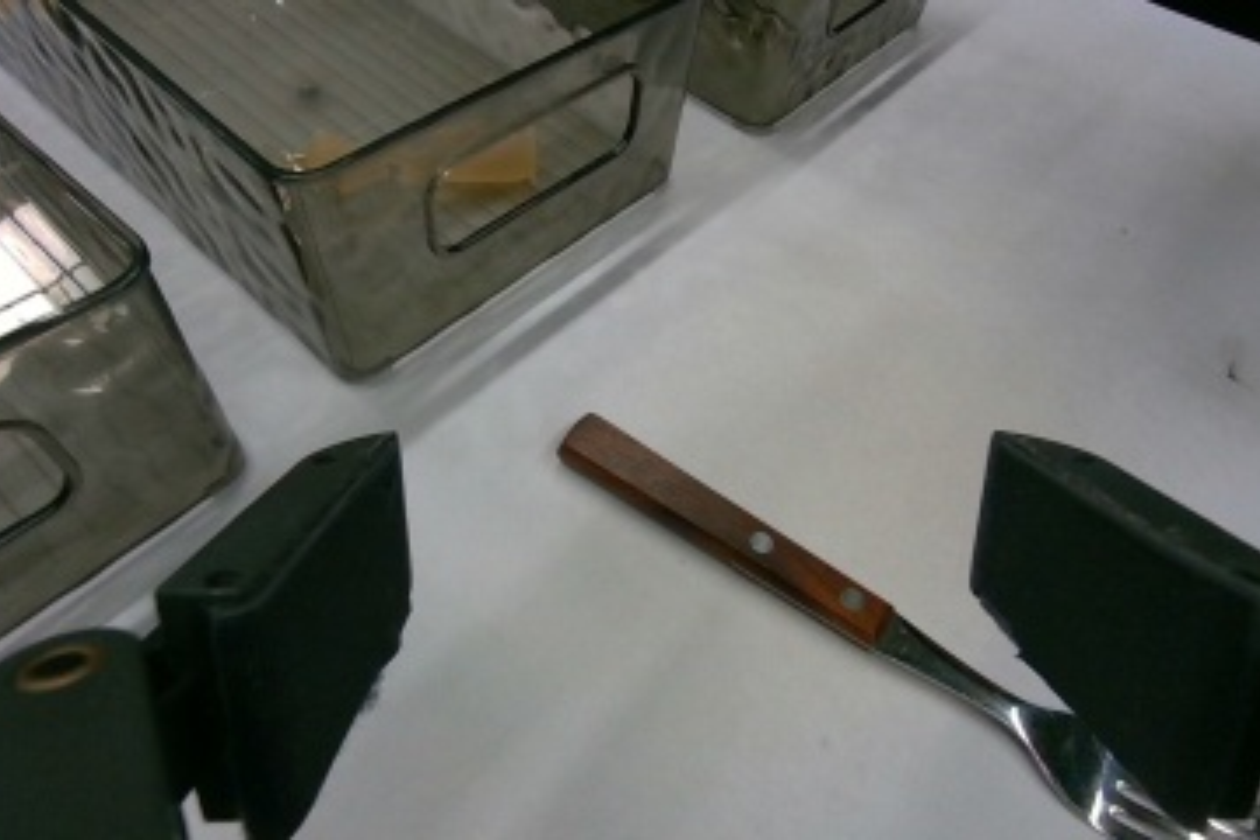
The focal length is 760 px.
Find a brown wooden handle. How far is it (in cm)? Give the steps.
Location: (600, 449)
Opposite edges: (569, 431), (881, 632)
Size in pixels = sqrt((881 - 569)**2 + (632 - 431)**2) = 371 px
Real size ~ 9.6 cm
Distance = focal length * real size / size in pixels = 760 * 9.6 / 371 = 19.7 cm
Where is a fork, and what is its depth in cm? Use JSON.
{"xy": [1090, 782], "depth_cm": 18.0}
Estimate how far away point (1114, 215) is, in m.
0.310
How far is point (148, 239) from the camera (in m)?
0.247
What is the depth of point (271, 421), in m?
0.214
